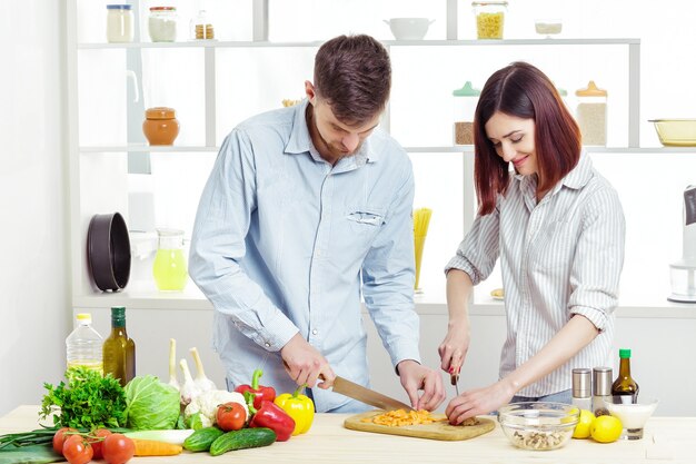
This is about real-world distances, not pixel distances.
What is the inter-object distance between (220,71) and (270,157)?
1.82m

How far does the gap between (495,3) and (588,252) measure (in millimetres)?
1607

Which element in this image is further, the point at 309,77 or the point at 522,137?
the point at 309,77

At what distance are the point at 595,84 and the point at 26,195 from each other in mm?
2104

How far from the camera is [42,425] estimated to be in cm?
220

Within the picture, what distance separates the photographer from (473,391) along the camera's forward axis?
7.61ft

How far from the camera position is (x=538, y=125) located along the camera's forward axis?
2.48 metres

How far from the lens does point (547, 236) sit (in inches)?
99.3

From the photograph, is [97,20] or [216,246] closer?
[216,246]

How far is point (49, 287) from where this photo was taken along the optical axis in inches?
153

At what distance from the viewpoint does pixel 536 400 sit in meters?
2.59

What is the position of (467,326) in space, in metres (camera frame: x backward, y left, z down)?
(-2.73, -0.31, 0.25)

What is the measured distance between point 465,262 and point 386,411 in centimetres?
60

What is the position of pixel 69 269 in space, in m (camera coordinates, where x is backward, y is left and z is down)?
(-4.05, 1.09, 0.15)

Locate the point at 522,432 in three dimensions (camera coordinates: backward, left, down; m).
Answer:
(-2.11, -0.35, 0.41)

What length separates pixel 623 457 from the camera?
2.06 meters

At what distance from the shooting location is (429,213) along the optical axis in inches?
150

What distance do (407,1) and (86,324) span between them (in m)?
2.14

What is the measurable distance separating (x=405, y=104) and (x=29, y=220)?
60.0 inches

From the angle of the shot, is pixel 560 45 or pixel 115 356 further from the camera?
pixel 560 45

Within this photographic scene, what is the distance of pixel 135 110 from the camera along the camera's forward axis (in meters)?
4.36
